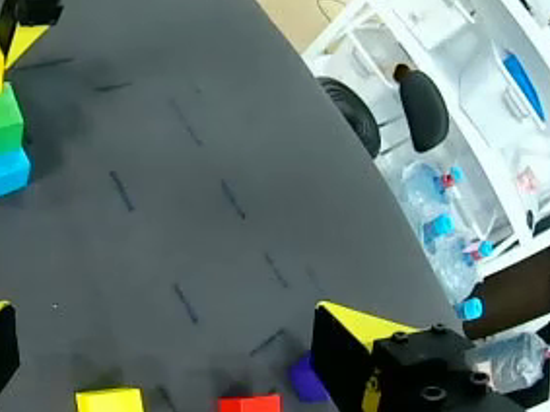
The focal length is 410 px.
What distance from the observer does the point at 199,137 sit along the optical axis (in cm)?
33.5

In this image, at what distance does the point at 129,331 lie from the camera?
236 millimetres

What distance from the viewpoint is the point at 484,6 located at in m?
1.397

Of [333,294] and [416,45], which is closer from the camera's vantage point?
[333,294]

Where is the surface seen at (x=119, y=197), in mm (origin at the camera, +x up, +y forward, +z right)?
(5, 268, -106)

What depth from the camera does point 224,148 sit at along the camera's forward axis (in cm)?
34.6

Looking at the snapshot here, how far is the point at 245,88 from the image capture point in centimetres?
39.8

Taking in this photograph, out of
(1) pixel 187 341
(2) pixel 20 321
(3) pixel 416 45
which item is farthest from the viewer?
(3) pixel 416 45

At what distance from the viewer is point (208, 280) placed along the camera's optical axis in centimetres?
28.6

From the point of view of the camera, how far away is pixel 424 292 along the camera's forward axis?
0.441 meters

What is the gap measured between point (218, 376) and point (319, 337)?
0.169 m

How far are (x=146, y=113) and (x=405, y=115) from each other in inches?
45.24

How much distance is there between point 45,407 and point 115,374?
4.8 cm

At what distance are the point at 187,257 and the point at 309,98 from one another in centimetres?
25.6

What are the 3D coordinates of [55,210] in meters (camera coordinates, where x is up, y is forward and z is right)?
(-0.005, 0.236, -0.139)

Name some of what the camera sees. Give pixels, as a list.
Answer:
- purple cube [308,379]

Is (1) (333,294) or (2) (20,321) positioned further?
(1) (333,294)

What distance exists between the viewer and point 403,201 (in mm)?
1271
